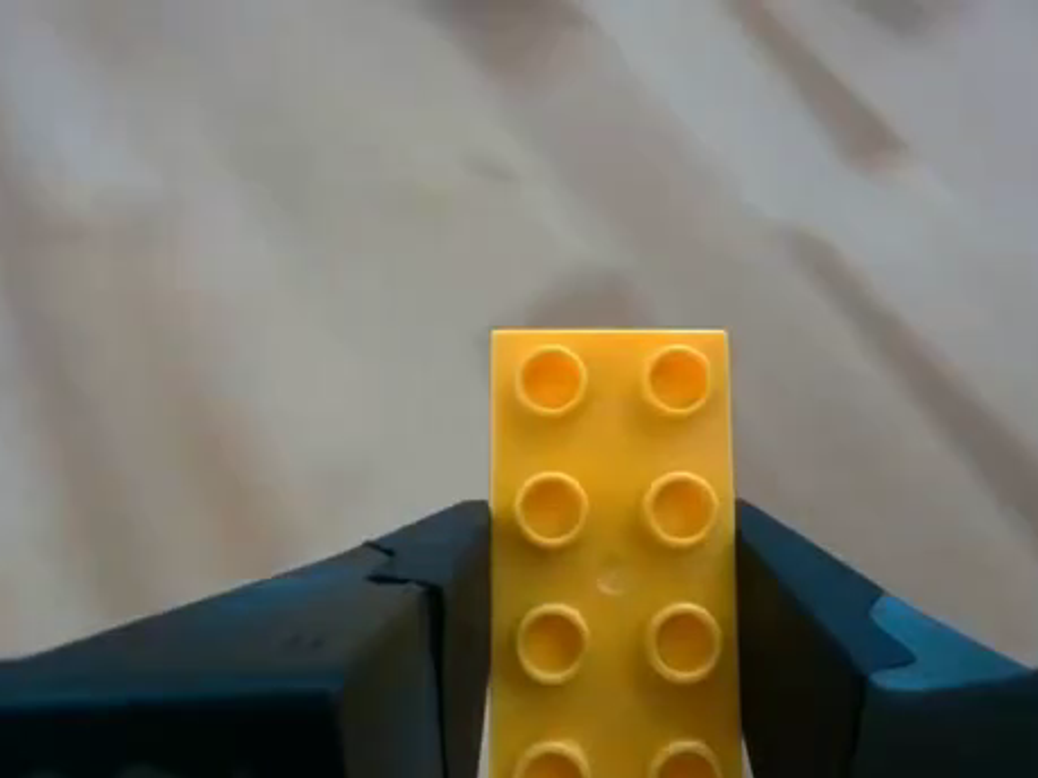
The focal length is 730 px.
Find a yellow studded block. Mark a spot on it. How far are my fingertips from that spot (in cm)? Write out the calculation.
Where the fingertips would meet: pixel (599, 541), depth ≈ 11.0 cm
Yellow studded block: pixel (611, 494), depth ≈ 9.5 cm
Forward = object depth - fingertip depth = 9.5 - 11.0 = -1.5 cm
Right of the fingertips ≈ 0.0 cm
Down from the fingertips ≈ -0.9 cm
Straight-line distance = √(forward² + right² + down²) = √((-1.5)² + 0.0² + (-0.9)²) = 1.7 cm
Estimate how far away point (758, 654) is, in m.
0.073
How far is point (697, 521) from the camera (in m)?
0.094
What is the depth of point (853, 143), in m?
0.205
